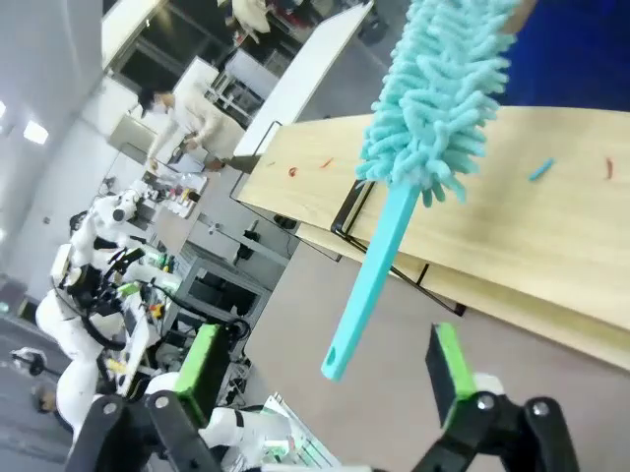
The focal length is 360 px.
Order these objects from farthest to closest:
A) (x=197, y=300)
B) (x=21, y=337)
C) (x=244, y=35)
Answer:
(x=244, y=35), (x=21, y=337), (x=197, y=300)

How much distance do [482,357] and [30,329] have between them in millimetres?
5601

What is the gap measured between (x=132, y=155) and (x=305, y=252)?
5.481 metres

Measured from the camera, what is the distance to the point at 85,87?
4270 millimetres

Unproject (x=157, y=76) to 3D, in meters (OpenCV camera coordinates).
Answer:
(-2.683, -2.839, 5.186)

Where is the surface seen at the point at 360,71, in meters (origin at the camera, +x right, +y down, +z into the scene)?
(0.369, -1.376, 2.610)

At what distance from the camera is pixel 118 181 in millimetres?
5337

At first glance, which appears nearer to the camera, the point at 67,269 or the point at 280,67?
the point at 67,269

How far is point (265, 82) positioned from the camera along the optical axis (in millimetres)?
4307

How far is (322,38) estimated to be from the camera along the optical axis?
1.986 m

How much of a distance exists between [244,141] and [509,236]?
6.503 ft

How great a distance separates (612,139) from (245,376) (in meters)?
2.638

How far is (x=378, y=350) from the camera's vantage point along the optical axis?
74.1 cm

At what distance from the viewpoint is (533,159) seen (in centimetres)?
28.7

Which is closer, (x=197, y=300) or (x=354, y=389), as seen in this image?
(x=354, y=389)

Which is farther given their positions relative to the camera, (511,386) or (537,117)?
(511,386)

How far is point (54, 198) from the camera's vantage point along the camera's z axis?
4811 millimetres

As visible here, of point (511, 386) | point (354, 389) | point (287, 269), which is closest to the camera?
point (511, 386)

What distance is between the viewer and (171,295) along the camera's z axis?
7.035 ft

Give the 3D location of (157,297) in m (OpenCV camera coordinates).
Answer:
(-1.077, 0.373, 2.250)

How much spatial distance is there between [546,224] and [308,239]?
612 millimetres

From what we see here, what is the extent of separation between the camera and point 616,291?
189mm

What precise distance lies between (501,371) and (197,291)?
2315 millimetres
